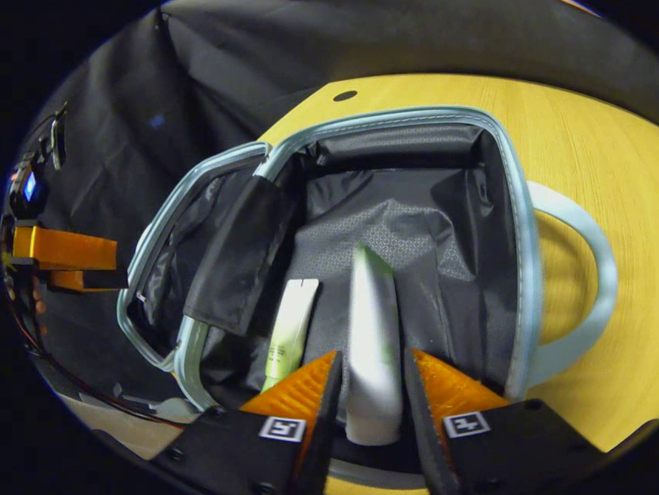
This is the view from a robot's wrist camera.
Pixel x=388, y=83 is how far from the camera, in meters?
Close to 0.430 m.
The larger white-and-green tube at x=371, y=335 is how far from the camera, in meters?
Close to 0.129 m.
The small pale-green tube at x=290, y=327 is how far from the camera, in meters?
Close to 0.203 m.
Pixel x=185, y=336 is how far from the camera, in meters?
Close to 0.169 m.
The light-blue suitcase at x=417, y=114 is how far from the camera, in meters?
Close to 0.197 m.
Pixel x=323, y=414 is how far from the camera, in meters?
Close to 0.076 m.
